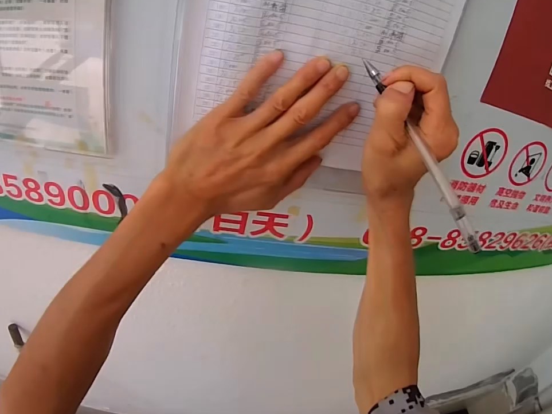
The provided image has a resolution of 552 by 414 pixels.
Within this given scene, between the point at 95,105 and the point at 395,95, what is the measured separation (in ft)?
0.76

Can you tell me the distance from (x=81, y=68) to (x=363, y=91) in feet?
0.75

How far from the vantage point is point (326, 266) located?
430 mm

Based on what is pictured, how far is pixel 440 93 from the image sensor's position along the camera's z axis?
210 mm

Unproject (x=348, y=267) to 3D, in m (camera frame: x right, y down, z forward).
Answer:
(0.093, 0.079, 0.442)

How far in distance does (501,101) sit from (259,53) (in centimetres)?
24.1

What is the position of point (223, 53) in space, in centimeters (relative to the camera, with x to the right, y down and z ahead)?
(-3.8, -11.0, 23.5)

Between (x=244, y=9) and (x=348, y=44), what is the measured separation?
0.08 meters

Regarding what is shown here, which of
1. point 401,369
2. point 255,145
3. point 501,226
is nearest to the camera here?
point 255,145

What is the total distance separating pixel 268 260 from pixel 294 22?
266 millimetres

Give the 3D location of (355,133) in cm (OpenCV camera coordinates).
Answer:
(6.7, -6.0, 28.4)

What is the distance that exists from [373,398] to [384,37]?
0.35 meters

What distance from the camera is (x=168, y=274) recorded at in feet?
1.41

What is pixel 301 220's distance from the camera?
0.37 m

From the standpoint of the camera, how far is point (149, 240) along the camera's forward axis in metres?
0.26

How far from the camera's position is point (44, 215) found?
347mm

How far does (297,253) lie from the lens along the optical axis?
1.313ft

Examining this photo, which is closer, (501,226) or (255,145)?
(255,145)

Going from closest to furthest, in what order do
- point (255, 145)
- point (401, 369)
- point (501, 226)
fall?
point (255, 145)
point (401, 369)
point (501, 226)

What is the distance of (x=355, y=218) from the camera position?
372 millimetres

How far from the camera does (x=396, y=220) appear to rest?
0.942 feet
